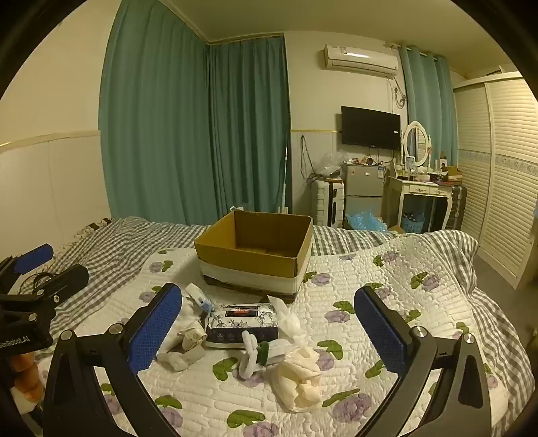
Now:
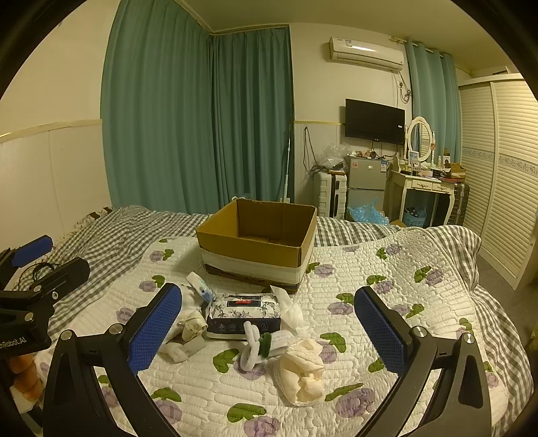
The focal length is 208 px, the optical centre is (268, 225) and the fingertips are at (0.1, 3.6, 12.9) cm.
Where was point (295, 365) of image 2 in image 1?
[292, 372]
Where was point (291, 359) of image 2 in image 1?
[288, 367]
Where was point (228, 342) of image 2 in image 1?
[227, 351]
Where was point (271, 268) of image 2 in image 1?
[268, 279]
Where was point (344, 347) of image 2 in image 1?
[341, 353]
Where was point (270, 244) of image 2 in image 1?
[267, 256]
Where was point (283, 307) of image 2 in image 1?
[280, 316]
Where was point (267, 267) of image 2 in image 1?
[265, 277]
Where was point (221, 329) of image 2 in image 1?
[220, 338]
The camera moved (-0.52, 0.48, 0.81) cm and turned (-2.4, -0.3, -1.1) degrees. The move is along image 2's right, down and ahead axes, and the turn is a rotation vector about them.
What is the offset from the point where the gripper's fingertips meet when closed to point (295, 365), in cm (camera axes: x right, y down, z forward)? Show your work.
Match in image 1: (292, 372)
Lens distortion: too large to triangulate
Depth ≈ 21.0 cm
Right of the camera ≈ 3.3 cm
Down from the camera ≈ 17.1 cm
From the fingertips = (right, down, depth) − fingertips = (3.3, 17.1, 21.0) − (0.1, 3.6, 12.9) = (3.2, 13.5, 8.1) cm
Would the fingertips close on that exact spot? no
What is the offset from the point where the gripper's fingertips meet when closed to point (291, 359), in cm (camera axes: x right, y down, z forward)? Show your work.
Match in image 1: (288, 367)
Lens distortion: too large to triangulate
Depth ≈ 21.2 cm
Right of the camera ≈ 2.8 cm
Down from the camera ≈ 16.2 cm
From the fingertips = (right, down, depth) − fingertips = (2.8, 16.2, 21.2) − (0.1, 3.6, 12.9) = (2.7, 12.6, 8.3) cm
Would the fingertips close on that exact spot? no
